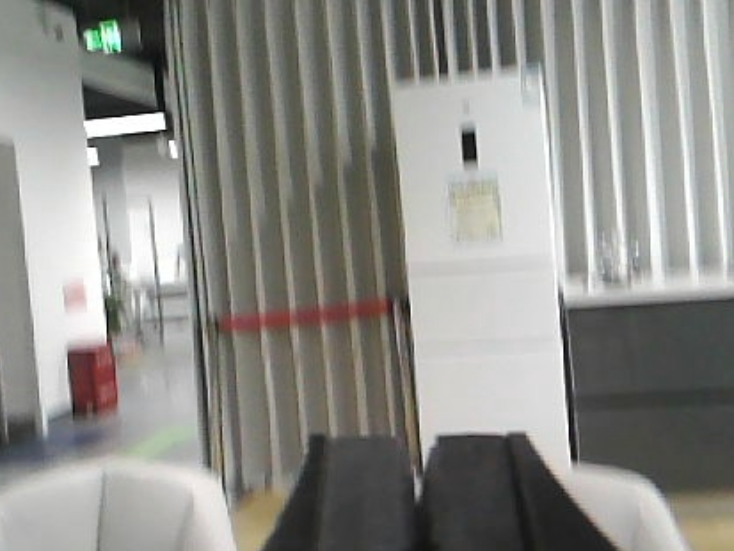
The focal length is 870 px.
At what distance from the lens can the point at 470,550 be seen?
9.0 centimetres

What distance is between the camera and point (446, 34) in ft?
12.657

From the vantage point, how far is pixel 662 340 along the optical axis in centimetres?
320.7

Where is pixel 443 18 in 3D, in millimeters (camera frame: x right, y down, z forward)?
(340, -1140, 3866)

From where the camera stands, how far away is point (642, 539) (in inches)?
40.40

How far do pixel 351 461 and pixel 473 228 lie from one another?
3142mm

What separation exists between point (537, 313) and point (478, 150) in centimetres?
63.7

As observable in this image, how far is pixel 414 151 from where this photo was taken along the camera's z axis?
127.96 inches

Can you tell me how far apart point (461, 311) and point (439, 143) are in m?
0.632

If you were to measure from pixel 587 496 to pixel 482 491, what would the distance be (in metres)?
1.053

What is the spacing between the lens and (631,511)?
41.40 inches

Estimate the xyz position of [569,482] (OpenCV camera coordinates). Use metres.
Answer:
(0.259, 0.264, 1.115)

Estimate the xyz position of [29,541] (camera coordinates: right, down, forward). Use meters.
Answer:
(-0.483, 0.381, 1.294)

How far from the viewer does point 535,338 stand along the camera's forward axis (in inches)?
125.43

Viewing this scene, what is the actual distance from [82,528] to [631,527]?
30.83 inches

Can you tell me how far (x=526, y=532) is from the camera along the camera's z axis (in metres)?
0.091

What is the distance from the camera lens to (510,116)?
3156 mm

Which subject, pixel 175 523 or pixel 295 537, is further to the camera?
pixel 175 523

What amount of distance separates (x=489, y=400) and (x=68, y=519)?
6.985 ft
